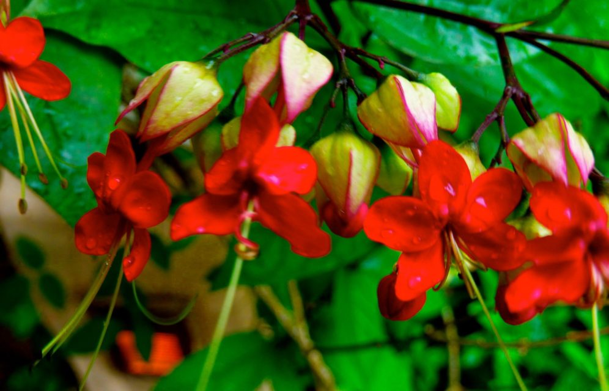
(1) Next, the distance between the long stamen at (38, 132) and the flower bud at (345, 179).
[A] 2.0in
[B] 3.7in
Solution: A
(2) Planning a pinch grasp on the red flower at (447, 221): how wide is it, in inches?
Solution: 0.8in
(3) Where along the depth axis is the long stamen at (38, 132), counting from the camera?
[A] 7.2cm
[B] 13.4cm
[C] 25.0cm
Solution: B
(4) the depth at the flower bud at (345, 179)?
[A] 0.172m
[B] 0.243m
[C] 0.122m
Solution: C
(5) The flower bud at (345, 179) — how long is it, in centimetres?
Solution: 1.7cm
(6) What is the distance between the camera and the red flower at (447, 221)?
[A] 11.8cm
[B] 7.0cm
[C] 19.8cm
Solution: A
